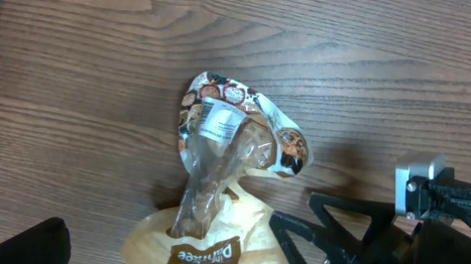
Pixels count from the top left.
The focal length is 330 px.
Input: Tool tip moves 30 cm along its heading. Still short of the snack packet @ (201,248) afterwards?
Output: No
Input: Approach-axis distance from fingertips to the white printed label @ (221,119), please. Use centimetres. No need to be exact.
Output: Roughly 19 cm
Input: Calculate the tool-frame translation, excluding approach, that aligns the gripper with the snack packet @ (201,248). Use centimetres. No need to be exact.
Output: Left 3 cm, then down 15 cm
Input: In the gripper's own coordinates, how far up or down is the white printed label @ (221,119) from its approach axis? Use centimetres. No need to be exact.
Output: Down 5 cm
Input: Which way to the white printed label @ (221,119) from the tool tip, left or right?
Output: Left
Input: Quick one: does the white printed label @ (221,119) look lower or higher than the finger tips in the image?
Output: Higher
